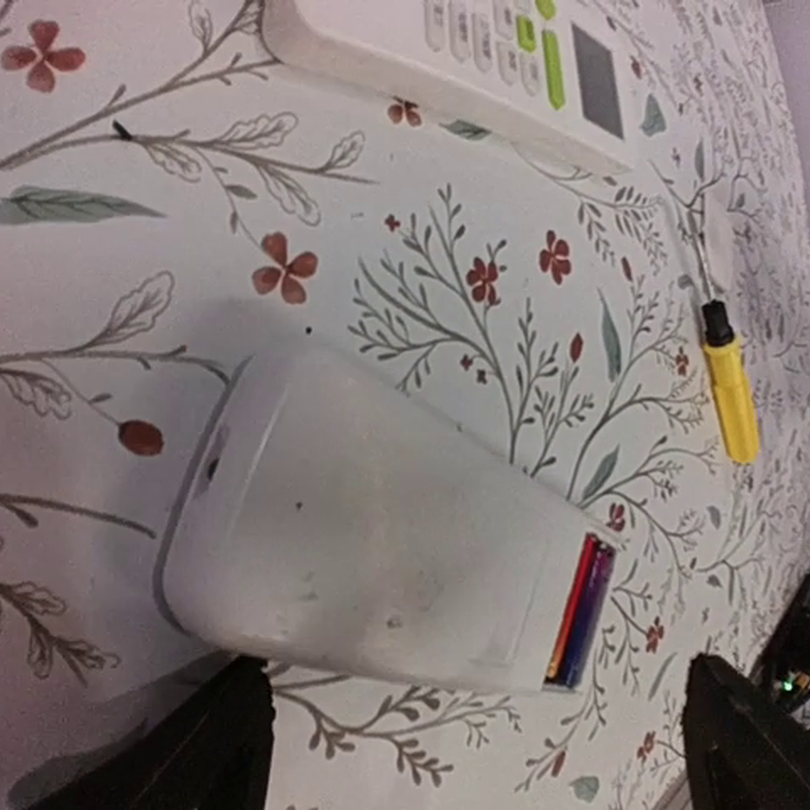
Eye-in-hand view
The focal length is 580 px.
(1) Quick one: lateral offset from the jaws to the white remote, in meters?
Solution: 0.003 metres left.
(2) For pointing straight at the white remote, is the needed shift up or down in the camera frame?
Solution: Up.
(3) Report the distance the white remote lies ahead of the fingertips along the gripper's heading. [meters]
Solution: 0.078 metres.
